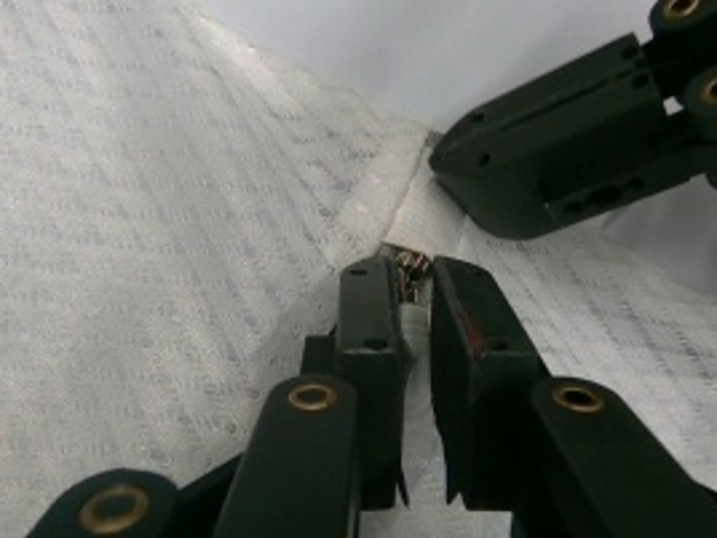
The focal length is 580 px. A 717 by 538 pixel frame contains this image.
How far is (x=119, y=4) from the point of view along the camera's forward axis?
0.128 metres

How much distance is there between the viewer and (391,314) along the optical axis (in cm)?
8.1

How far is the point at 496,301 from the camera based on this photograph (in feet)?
0.270

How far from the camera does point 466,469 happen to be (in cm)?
7.3

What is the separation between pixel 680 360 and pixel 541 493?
0.075m

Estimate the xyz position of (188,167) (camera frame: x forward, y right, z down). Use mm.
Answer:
(118, -35, -21)

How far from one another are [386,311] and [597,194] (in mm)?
48

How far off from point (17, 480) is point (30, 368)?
1.9 cm

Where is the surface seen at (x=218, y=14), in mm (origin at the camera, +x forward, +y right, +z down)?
(137, -33, -60)

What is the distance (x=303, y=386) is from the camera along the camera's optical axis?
0.223 ft

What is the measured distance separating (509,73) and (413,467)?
0.106 meters

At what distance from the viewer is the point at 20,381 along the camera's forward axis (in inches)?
3.93

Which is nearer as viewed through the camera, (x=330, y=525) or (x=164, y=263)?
(x=330, y=525)

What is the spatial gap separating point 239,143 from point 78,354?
0.052 metres

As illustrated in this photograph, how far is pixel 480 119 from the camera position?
0.115 m

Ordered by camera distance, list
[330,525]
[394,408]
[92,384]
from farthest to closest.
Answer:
[92,384] > [394,408] > [330,525]

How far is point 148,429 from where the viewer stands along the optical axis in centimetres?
10.2

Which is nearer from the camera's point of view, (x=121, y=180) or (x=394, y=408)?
(x=394, y=408)

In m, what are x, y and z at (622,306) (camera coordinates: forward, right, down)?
(0.124, 0.056, 0.008)

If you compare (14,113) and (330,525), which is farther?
(14,113)

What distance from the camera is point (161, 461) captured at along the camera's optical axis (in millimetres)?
101

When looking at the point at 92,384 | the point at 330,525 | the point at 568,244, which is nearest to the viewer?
the point at 330,525
